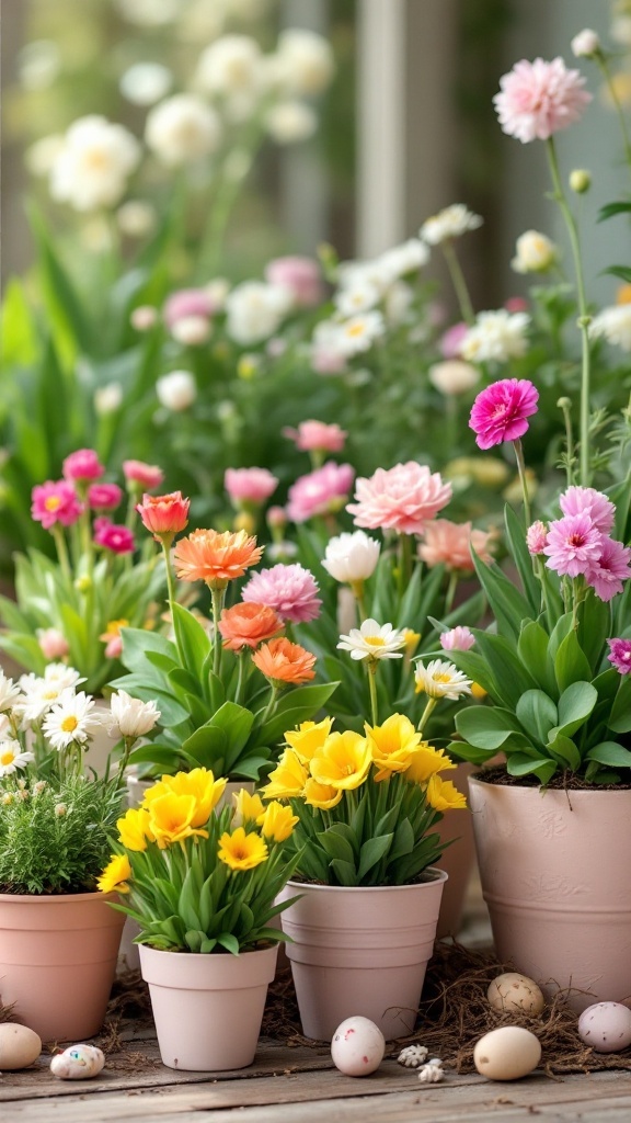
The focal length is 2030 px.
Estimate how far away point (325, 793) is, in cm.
174.7
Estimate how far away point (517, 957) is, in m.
1.86
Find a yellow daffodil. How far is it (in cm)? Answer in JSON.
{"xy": [192, 789], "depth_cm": 172.2}
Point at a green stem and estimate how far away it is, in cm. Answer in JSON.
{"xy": [583, 306], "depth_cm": 195.4}
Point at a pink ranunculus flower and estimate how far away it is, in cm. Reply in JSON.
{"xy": [400, 499], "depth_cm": 196.5}
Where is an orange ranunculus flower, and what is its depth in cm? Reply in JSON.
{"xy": [216, 556], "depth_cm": 178.1}
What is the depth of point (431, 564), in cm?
212.7
